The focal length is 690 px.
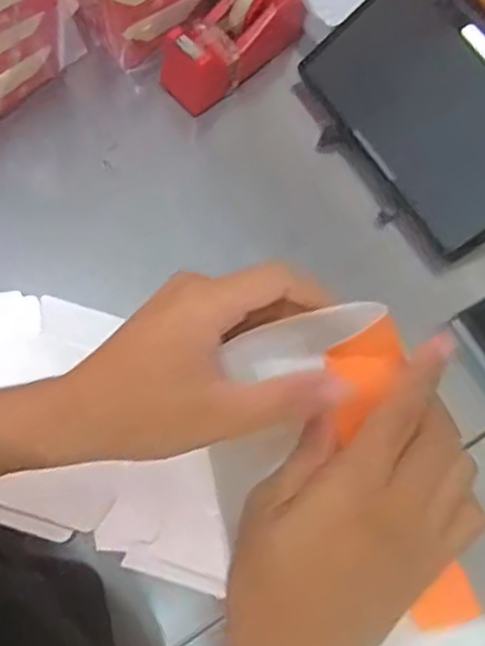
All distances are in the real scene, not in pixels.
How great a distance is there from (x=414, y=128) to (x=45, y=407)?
0.48 meters

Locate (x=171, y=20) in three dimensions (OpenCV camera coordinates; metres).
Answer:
(-0.070, -0.306, 0.666)

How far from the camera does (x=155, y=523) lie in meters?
0.58

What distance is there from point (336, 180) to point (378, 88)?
9.8 centimetres

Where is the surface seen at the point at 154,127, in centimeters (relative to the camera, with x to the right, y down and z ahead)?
(-9.3, -21.0, 71.6)

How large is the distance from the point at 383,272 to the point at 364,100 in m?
0.17

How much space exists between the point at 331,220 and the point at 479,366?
7.59 inches

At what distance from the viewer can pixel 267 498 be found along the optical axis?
0.34m

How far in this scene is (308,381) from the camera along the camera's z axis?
1.033ft

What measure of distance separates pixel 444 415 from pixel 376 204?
38.8 cm

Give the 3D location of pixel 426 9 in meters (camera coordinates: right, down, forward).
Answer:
(0.167, -0.286, 0.626)

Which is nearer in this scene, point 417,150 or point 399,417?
point 399,417

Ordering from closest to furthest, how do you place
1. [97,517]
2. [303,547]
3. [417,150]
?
[303,547] → [97,517] → [417,150]

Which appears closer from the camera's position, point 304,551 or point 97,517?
point 304,551

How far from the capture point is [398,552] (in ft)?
1.12

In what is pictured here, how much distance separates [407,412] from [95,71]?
518mm

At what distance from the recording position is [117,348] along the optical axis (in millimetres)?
341

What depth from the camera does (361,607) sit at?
341mm

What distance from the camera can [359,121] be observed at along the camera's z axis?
68.6 cm

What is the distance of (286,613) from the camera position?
1.103 ft

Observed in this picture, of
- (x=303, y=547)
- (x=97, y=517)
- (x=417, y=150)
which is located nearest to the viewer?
(x=303, y=547)

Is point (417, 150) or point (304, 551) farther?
point (417, 150)

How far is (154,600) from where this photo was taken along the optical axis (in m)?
0.57
